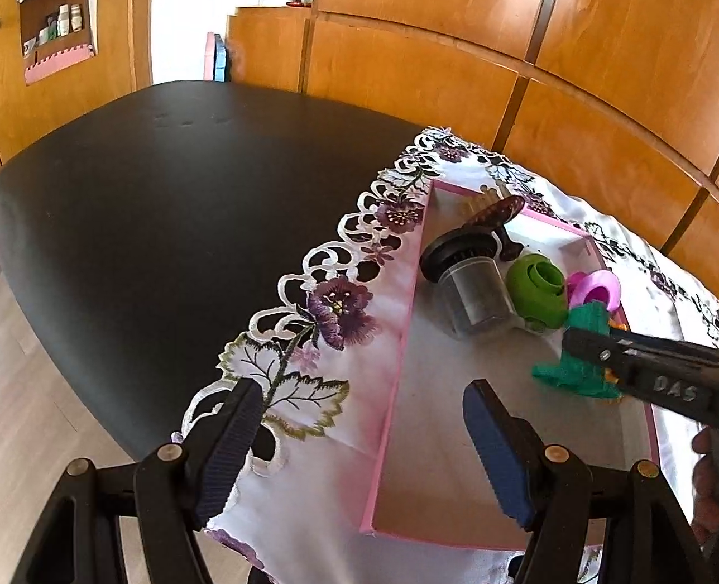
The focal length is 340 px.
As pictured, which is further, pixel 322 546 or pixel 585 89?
pixel 585 89

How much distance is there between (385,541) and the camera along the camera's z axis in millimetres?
140

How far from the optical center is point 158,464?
0.211ft

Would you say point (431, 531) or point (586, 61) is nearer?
point (431, 531)

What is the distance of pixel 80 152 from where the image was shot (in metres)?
0.36

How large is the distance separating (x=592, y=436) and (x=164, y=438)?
27.4 cm

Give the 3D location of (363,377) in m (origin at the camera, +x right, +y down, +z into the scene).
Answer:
(0.002, 0.051, 0.200)

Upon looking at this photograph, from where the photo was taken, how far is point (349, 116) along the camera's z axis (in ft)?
1.64

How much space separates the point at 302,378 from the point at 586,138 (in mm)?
551

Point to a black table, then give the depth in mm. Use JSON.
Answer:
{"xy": [169, 209], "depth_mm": 289}

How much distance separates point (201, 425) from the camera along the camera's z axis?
82mm

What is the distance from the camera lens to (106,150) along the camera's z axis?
1.201ft

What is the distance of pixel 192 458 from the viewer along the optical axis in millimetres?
69

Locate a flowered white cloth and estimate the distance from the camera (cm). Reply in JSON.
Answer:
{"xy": [309, 404], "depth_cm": 18.3}

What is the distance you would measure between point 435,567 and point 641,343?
7.35 inches

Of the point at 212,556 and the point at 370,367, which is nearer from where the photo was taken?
the point at 370,367

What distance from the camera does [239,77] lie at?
66.3cm

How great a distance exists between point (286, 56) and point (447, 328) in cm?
62.9

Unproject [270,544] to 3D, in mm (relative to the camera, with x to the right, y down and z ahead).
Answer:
(-46, 129, 137)

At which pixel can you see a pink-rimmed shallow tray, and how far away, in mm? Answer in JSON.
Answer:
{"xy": [393, 404], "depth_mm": 172}
